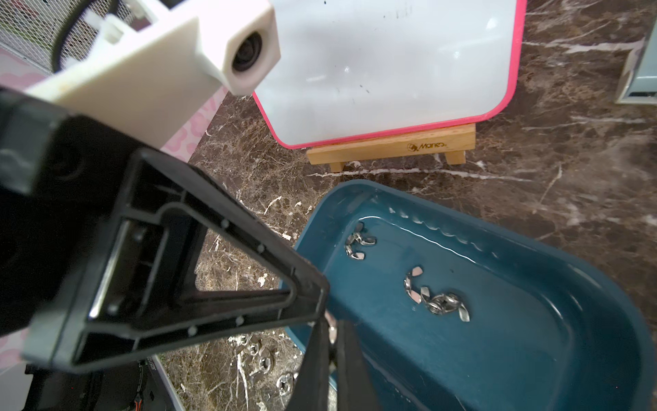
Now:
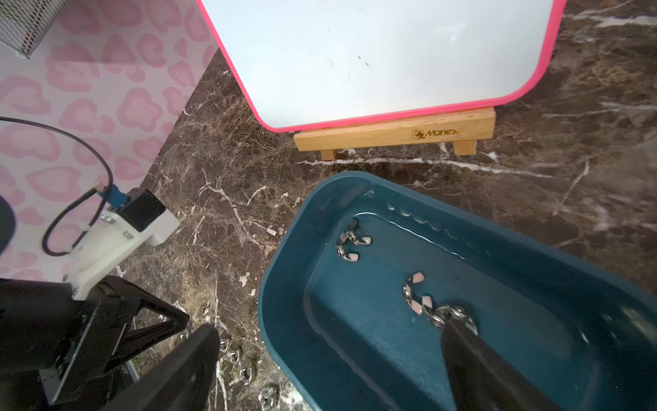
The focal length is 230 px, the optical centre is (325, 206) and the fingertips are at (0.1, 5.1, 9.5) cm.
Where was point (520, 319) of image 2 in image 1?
[506, 303]
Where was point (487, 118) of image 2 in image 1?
[468, 133]
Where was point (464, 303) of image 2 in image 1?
[457, 292]
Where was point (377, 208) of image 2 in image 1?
[380, 212]
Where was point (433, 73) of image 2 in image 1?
[423, 96]
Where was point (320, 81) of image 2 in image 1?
[329, 105]
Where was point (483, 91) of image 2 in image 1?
[464, 111]
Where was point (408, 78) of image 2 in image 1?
[402, 101]
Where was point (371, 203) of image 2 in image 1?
[375, 208]
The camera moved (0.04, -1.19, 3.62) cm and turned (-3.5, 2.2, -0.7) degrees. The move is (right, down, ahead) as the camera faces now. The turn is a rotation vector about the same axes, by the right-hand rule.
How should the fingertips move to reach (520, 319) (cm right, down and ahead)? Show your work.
In image 1: (506, 303)
Lens distortion: small
Without the rotation = (506, 303) rotated by (3.5, -2.2, 0.7) degrees = (487, 286)
Shift in x = 487 - 520 = -33 px
Pixels from centre = 487 - 325 = 162 px
Depth = (focal length × move right - pixels from centre × move ahead) / shift = (230 × 0.04 - 162 × 3.62) / (-33) = (9.2 - 586.44) / (-33) = -577.24 / (-33) = 17.5 cm
Right of the camera ≈ 14.9 cm
Down from the camera ≈ 8.0 cm
Offset = (right, down, depth) - fingertips = (14.9, 8.0, 17.5) - (0.1, 5.1, 9.5) = (14.8, 2.9, 8.0) cm
Would closing now pinch that exact spot? no
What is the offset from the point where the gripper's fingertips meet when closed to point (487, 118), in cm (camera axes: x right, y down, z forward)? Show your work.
In image 1: (468, 133)
Lens distortion: small
Without the rotation = (468, 133) rotated by (3.5, -2.2, 0.7) degrees = (460, 121)
Shift in x = 460 - 487 = -27 px
Pixels from centre = 460 - 325 = 135 px
Depth = (focal length × move right - pixels from centre × move ahead) / shift = (230 × 0.04 - 135 × 3.62) / (-27) = (9.2 - 488.7) / (-27) = -479.5 / (-27) = 17.8 cm
Right of the camera ≈ 12.5 cm
Down from the camera ≈ -6.3 cm
Offset = (right, down, depth) - fingertips = (12.5, -6.3, 17.8) - (0.1, 5.1, 9.5) = (12.4, -11.4, 8.3) cm
Would closing now pinch that exact spot? no
